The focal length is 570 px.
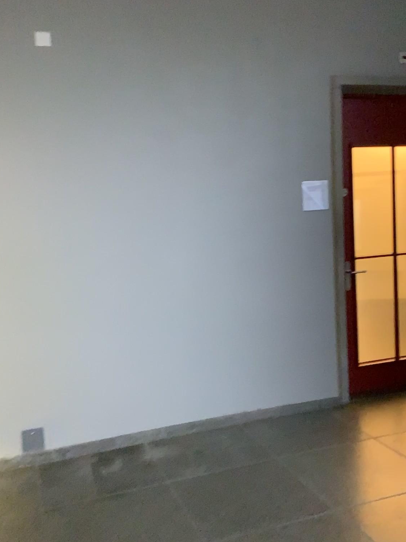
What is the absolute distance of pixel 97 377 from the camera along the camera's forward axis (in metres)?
3.79

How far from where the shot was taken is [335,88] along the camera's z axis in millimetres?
4182

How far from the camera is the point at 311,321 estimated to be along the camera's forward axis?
14.0ft

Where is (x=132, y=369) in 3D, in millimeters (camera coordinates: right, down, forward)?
(-470, 662, 3861)

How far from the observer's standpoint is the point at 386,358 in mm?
4759

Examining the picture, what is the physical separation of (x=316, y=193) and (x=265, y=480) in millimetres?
2072

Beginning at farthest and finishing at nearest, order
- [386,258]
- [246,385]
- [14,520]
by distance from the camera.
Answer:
[386,258], [246,385], [14,520]

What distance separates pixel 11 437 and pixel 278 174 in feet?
8.22

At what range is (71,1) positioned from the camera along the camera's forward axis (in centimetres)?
355

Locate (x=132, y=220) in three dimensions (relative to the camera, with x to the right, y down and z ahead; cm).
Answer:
(-46, -33, 379)

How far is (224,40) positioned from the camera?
3.89 meters

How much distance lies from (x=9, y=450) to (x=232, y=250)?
1953 mm

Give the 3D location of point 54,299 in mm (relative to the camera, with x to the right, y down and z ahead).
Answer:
(-942, 179, 3660)

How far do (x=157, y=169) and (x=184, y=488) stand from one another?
199 centimetres

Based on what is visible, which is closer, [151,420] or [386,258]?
[151,420]

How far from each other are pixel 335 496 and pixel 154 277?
1768mm

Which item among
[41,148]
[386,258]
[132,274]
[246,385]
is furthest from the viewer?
[386,258]

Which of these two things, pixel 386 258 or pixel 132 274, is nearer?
pixel 132 274

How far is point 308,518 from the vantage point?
9.08 ft

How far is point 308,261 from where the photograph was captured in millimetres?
4223

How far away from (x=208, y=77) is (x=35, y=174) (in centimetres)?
133

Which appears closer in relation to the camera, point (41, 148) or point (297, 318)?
point (41, 148)

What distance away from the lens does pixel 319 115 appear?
416 centimetres
